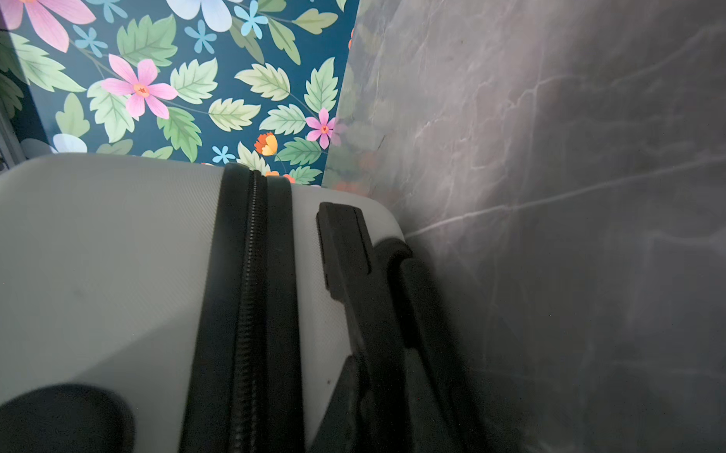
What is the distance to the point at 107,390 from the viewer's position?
3.31 inches

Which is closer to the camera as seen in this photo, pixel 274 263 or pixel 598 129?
pixel 598 129

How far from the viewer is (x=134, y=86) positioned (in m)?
0.350

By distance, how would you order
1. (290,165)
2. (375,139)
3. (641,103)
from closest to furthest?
(641,103), (375,139), (290,165)

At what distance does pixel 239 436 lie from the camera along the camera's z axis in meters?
0.082

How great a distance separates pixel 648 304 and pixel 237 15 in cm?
44.6

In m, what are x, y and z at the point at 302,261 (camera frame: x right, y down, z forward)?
(-0.027, 0.015, 0.122)

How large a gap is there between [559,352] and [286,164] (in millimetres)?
449

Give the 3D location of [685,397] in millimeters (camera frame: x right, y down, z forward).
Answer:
(87, 44, 66)

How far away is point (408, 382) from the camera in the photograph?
70mm

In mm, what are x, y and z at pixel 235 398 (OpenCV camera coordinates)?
(-40, 51, 86)

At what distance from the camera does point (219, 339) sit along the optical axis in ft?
0.306

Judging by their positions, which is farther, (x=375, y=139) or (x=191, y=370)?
(x=375, y=139)

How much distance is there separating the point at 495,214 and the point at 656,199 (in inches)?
2.25

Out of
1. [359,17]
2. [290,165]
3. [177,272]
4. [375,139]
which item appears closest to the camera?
[177,272]

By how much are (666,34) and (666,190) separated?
0.044 meters

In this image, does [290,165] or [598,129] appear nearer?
[598,129]

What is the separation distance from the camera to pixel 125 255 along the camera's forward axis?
0.104 m

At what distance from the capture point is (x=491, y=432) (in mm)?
123

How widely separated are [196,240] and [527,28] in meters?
0.169

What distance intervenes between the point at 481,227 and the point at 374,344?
0.080 metres

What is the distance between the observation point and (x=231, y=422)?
0.273 ft

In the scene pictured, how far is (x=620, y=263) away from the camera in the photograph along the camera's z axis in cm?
7.9
